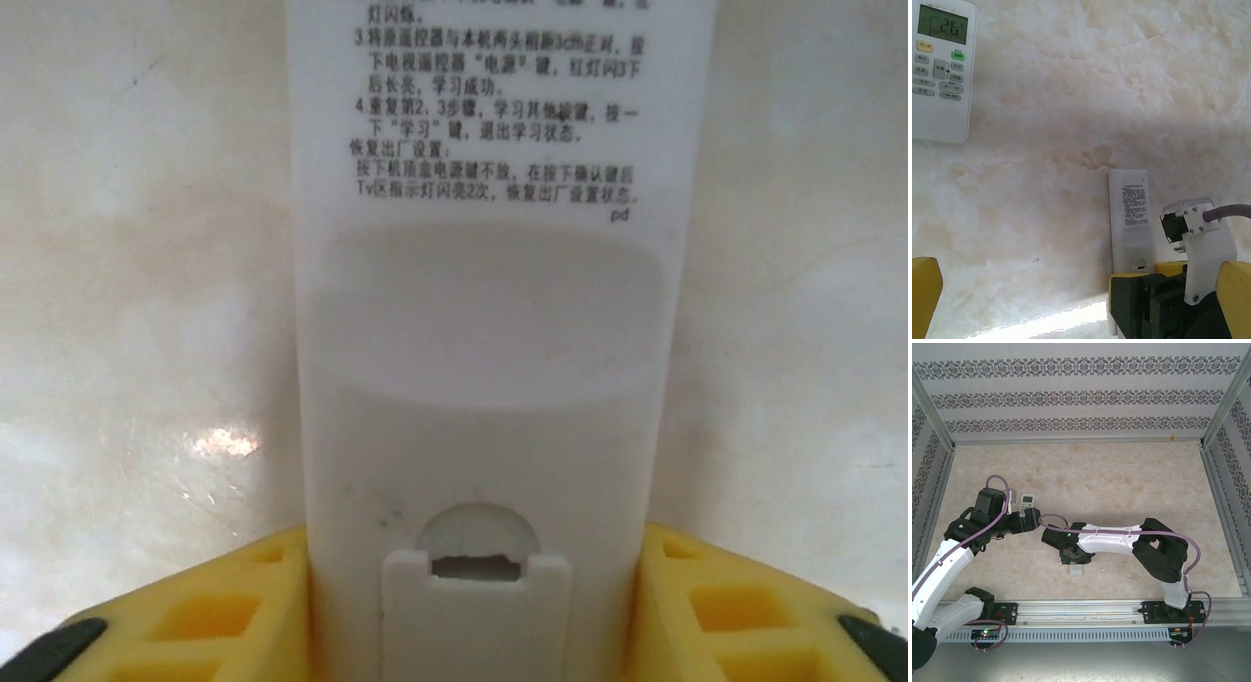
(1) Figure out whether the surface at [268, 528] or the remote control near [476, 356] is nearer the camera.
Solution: remote control near [476, 356]
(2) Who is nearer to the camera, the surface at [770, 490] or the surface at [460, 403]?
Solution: surface at [460, 403]
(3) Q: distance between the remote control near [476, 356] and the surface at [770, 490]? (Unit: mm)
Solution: 62
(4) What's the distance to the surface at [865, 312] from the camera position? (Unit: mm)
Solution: 85
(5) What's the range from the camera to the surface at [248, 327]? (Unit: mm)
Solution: 86
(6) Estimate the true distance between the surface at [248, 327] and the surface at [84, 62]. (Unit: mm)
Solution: 42
